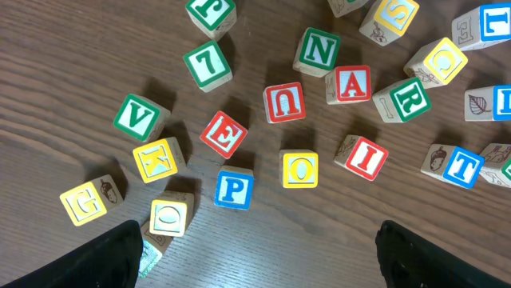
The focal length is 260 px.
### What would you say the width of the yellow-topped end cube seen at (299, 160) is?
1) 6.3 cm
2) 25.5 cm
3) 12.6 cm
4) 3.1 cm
4

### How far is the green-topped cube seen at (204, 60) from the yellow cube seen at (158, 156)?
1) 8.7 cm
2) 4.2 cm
1

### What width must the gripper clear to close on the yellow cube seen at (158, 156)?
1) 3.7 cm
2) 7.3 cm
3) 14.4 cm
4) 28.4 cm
1

